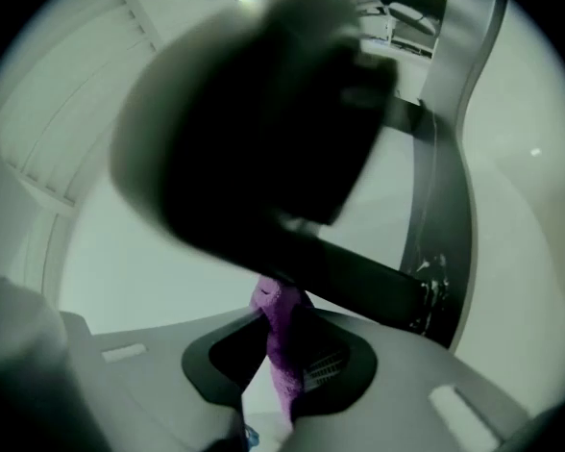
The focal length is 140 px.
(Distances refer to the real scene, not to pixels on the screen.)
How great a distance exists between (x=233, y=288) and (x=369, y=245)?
0.605 feet

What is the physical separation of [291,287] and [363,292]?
5.3cm

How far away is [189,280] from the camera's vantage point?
0.622 ft

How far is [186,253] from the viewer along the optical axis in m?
0.207

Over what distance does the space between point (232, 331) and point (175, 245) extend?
22.4cm

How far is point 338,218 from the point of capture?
0.618 feet

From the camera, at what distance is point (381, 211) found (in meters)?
0.181

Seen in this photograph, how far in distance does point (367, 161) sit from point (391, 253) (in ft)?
0.507

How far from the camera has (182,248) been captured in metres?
0.212

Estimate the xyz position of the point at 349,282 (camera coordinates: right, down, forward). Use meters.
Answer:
(0.048, 0.041, 0.096)

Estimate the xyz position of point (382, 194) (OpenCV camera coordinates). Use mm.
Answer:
(149, -47, 189)

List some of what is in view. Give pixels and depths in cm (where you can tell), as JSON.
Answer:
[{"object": "blurred dark faucet", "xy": [253, 132]}, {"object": "cloth", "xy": [279, 338], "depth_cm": 8.5}]

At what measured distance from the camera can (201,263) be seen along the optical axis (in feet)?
0.644

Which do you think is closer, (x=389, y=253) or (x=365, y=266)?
(x=365, y=266)

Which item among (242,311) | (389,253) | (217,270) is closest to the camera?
(242,311)

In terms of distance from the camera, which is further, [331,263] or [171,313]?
[171,313]

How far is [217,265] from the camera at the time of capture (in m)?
0.191

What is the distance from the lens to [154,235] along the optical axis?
0.234m
